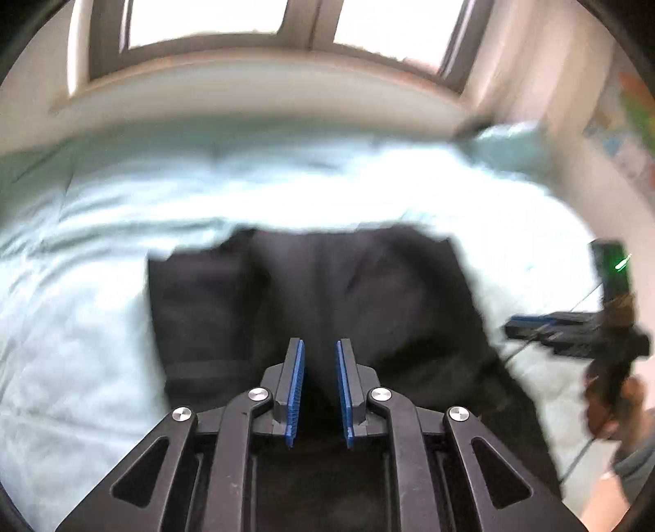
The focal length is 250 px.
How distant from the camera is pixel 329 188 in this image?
18.49 inches

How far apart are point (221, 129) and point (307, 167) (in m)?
0.24

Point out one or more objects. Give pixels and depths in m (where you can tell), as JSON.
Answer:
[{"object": "pale blue bedspread", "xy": [82, 286]}, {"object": "large black garment", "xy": [327, 295]}, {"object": "pale blue pillow", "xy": [508, 143], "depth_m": 0.588}, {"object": "window", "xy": [245, 24]}]

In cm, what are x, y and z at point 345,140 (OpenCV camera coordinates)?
(5.8, -34.5, 57.0)

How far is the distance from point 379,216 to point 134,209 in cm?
44.4

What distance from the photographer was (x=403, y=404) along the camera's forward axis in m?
0.07

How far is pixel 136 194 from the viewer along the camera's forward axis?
0.35 meters

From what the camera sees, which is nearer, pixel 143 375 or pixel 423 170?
pixel 143 375

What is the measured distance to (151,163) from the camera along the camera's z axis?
15.58 inches

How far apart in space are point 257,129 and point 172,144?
205 mm

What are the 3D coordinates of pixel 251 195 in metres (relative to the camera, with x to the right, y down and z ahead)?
(-0.124, -0.144, 0.413)

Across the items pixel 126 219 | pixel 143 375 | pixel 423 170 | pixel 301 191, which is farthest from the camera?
pixel 423 170

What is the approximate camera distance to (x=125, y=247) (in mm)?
299

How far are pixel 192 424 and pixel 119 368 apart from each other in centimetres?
25.6

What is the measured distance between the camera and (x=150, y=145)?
418 mm

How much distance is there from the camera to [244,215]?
38.4 cm

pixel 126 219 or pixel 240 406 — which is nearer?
pixel 240 406

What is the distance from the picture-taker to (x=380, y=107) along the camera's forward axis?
618mm
